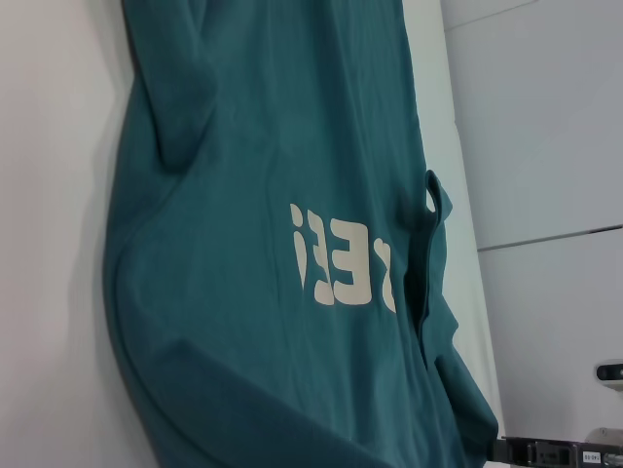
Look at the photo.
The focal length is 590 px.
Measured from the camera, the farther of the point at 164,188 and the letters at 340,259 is the letters at 340,259.
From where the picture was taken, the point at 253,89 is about 30.0 cm away.
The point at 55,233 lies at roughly 17.7 cm from the camera.
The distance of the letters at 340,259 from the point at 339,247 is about 0.8 cm.
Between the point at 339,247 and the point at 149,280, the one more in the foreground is the point at 149,280.
